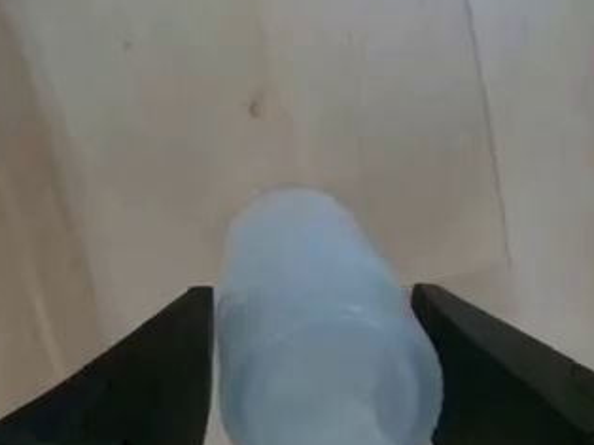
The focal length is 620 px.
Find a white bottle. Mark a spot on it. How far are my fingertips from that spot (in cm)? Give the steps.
Where the fingertips would meet: at (313, 313), depth ≈ 10.9 cm
White bottle: at (330, 368), depth ≈ 7.7 cm
Ahead = object depth - fingertip depth = 7.7 - 10.9 = -3.2 cm
Right of the fingertips ≈ -0.1 cm
Down from the fingertips ≈ 0.1 cm
Distance = √(ahead² + right² + down²) = √((-3.2)² + (-0.1)² + 0.1²) = 3.2 cm
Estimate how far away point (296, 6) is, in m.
0.131
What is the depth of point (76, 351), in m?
0.152
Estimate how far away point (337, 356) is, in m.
0.077
